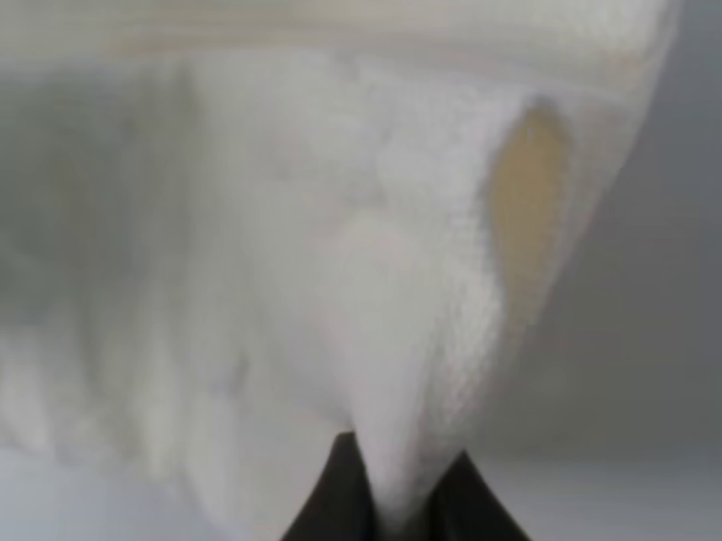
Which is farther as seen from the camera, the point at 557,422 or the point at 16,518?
the point at 16,518

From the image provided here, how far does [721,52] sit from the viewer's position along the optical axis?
0.14 meters

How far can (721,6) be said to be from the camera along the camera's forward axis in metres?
0.14

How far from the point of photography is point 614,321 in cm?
16.7

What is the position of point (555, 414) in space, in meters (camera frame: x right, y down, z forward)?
(0.046, 0.035, 0.178)

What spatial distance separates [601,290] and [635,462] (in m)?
0.04

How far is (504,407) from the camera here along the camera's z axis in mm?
181

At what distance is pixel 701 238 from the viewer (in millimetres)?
156

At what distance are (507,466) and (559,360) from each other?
32 millimetres

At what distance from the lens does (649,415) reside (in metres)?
0.17

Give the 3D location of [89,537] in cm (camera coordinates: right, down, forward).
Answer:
(-8.7, 8.6, 24.1)

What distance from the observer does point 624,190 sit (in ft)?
0.52

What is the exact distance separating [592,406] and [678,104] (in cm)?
7.0

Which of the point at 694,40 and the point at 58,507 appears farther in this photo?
the point at 58,507

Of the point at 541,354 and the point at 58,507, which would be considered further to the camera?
the point at 58,507

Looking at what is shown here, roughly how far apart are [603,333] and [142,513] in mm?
147

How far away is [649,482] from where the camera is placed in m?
0.18
